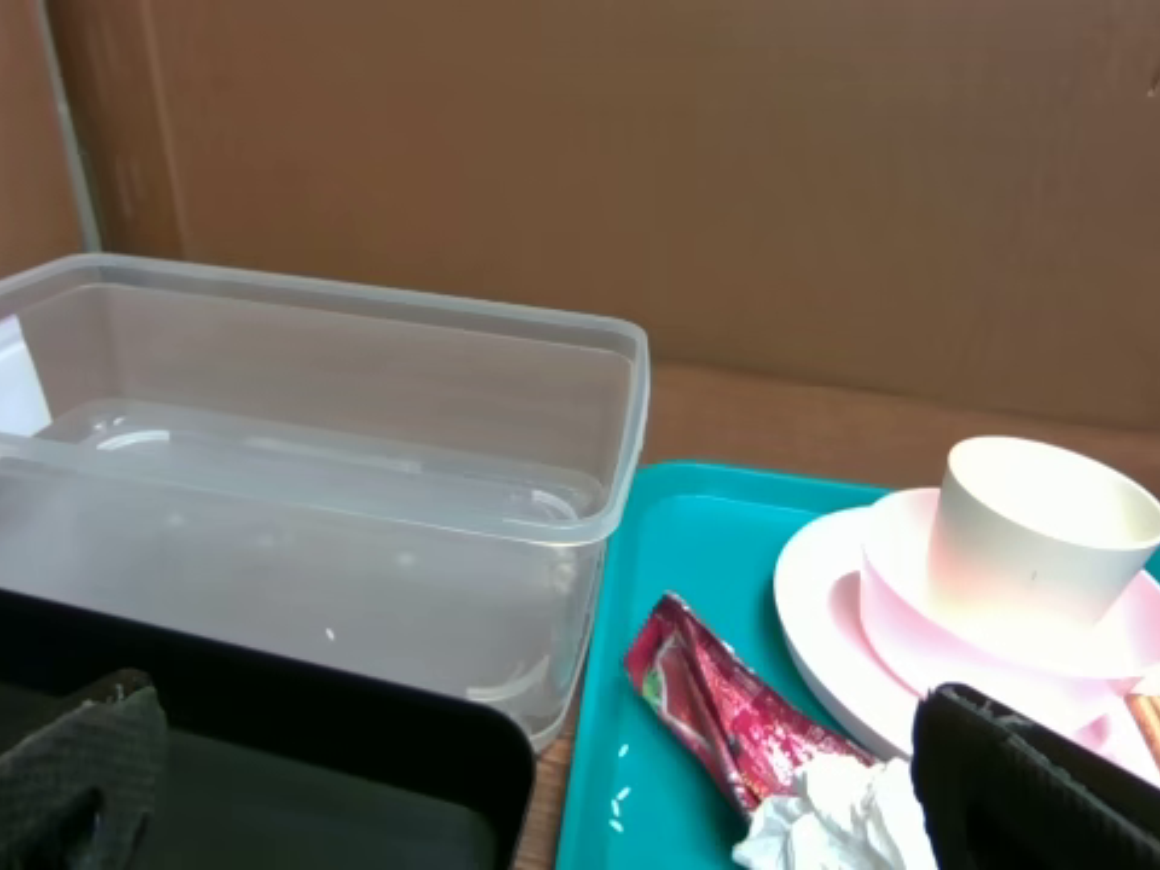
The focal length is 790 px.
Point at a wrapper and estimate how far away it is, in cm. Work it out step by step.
Location: (721, 702)
Endpoints: (699, 761), (764, 682)
Apparent size = sqrt((764 - 699)^2 + (761 - 682)^2) = 102 px
Real size ≈ 3.6 cm
Depth = focal length * real size / apparent size = 790 * 3.6 / 102 = 27.9 cm
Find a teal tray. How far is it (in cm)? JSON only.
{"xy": [602, 726], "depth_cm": 29.3}
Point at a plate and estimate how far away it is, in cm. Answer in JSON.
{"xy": [832, 605], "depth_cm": 35.9}
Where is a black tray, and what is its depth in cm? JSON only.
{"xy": [252, 726], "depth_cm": 27.5}
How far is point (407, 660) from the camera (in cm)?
29.2
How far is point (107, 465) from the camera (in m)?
0.270
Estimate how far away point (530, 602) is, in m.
0.255
